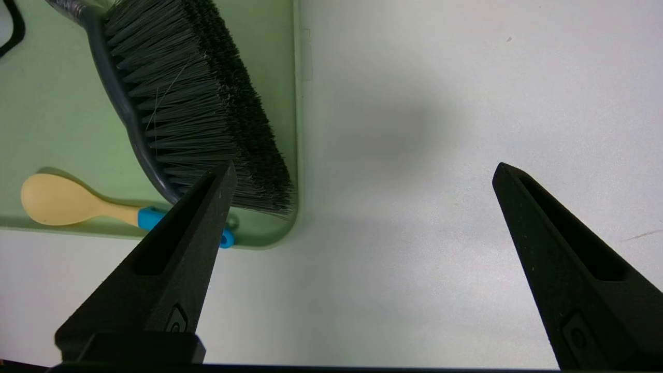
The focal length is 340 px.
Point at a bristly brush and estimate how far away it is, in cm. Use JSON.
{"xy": [185, 100], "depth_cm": 18.2}
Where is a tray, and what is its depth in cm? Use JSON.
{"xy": [63, 135], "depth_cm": 25.6}
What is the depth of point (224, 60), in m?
0.196
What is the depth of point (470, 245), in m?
0.215
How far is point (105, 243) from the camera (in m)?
0.271
